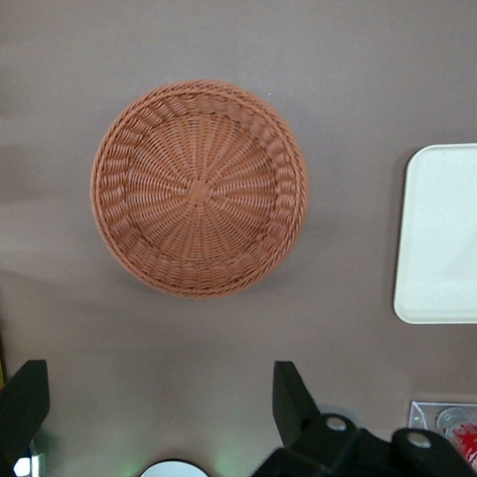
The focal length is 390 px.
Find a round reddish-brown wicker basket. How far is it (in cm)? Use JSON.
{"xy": [200, 188], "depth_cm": 55.5}
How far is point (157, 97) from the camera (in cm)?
48.9
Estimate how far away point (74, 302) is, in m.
0.64
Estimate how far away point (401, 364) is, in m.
0.61
